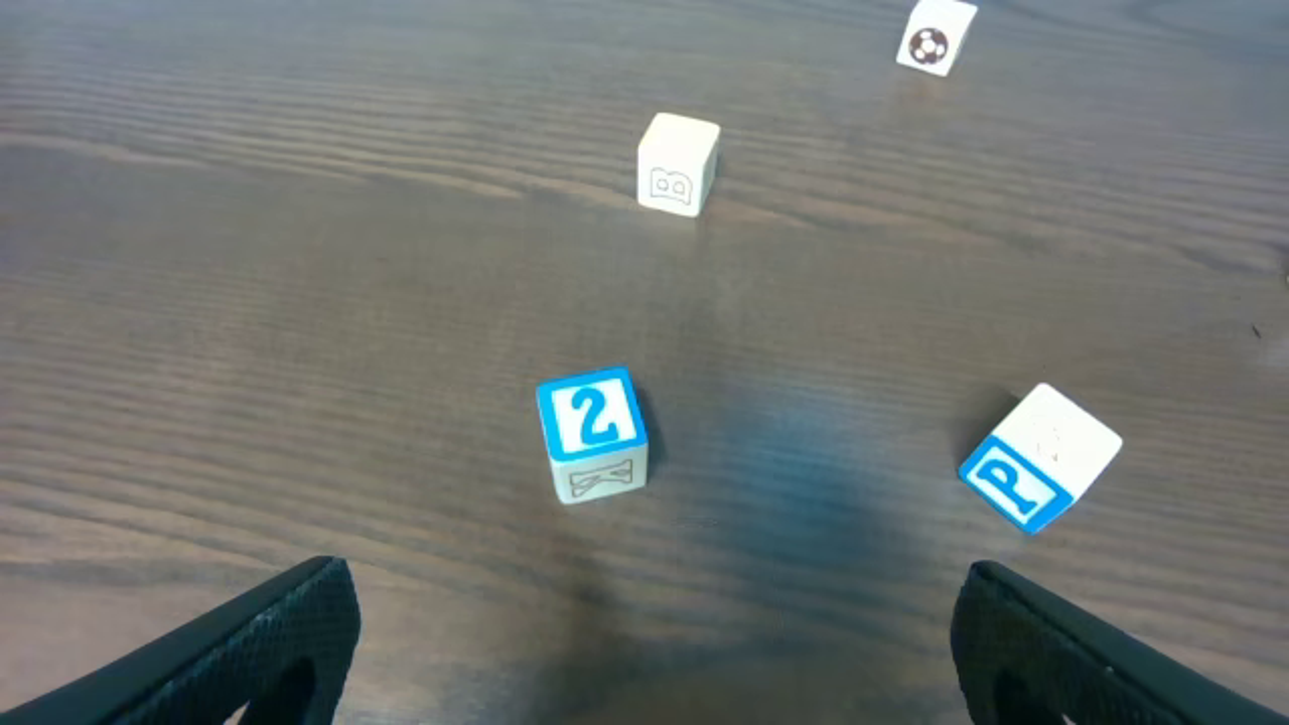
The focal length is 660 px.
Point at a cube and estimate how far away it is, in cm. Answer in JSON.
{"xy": [1050, 450], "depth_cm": 20.0}
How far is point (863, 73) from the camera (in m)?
0.376
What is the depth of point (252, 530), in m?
0.211
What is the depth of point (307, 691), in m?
0.084
